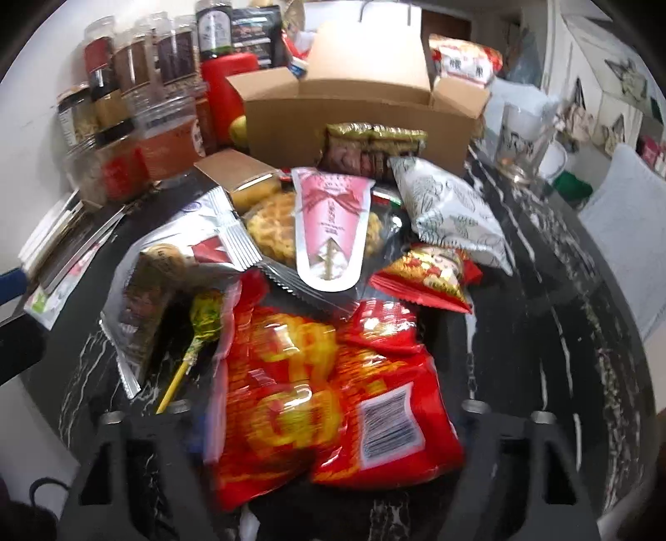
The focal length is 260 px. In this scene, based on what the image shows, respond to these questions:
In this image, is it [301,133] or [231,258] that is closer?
[231,258]

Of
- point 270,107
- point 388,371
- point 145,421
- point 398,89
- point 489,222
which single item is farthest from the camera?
point 398,89

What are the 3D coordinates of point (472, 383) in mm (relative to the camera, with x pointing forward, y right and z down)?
(113, 77, 53)

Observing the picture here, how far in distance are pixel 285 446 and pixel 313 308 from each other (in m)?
0.063

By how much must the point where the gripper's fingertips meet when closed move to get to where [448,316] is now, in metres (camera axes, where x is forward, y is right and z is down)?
(0.012, 0.071, -0.017)

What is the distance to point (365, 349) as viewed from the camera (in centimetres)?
10.2

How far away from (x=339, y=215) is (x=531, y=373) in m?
0.152

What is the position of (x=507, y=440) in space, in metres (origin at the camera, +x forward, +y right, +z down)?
(0.051, 0.053, 0.046)

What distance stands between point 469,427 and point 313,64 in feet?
1.775

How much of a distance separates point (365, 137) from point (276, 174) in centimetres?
7.7

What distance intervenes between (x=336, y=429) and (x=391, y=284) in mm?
73

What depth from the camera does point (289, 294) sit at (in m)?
0.122

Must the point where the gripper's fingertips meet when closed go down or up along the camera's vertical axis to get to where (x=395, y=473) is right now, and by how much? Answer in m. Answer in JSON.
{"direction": "down", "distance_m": 0.021}

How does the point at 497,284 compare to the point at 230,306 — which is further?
the point at 497,284

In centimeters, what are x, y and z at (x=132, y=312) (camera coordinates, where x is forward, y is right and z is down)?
(9.9, -9.6, 1.4)

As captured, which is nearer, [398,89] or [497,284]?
[497,284]

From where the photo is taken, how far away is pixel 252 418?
0.246 feet

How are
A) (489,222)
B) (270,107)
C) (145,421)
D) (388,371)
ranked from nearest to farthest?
(145,421) → (388,371) → (489,222) → (270,107)

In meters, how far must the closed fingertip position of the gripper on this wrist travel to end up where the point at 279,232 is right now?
0.074

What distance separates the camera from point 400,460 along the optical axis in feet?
0.204

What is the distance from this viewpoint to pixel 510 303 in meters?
0.146

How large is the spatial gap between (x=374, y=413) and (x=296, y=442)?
1.13 inches

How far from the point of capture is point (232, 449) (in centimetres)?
6.8

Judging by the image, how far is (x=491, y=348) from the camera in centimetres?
12.6

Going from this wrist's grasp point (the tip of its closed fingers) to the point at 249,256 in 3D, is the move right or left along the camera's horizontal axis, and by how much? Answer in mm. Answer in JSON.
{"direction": "left", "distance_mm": 36}

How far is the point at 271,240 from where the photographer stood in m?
0.144

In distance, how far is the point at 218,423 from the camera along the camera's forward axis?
0.071 m
